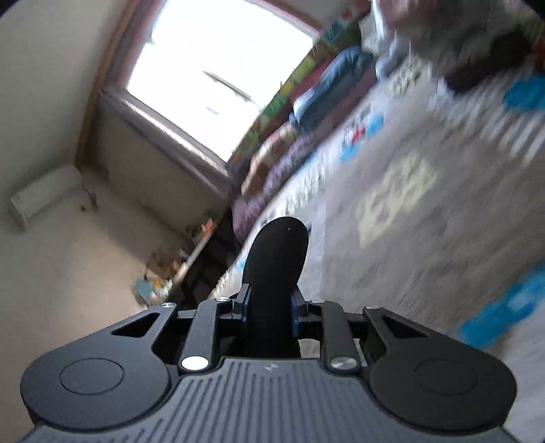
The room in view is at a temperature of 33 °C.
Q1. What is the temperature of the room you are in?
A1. The room is at 33 °C.

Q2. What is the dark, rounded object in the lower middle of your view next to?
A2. It is next to your black gripper fingers, between them.

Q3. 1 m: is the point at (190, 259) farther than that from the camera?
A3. Yes

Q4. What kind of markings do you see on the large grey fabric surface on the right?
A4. Blurry blue and pale patches

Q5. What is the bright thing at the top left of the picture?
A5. A window

